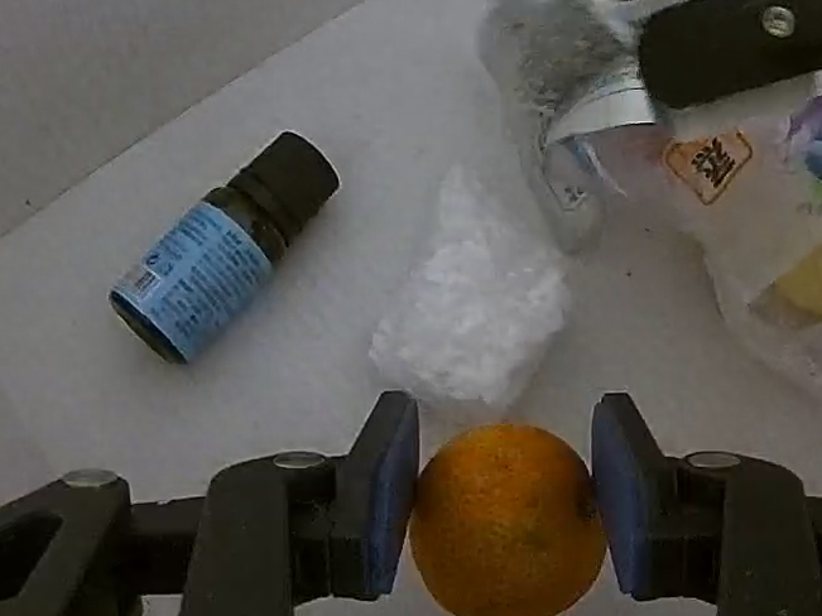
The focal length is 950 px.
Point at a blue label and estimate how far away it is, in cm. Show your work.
Location: (201, 268)
Endpoints: (158, 241), (236, 315)
Size in pixels = √((236 − 158)² + (315 − 241)²) = 108 px
Actual size ≈ 2.5 cm
Depth = focal length × actual size / size in pixels = 950 × 2.5 / 108 = 22.0 cm
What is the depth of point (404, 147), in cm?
25.3
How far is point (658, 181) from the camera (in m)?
0.216
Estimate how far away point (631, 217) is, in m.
0.243
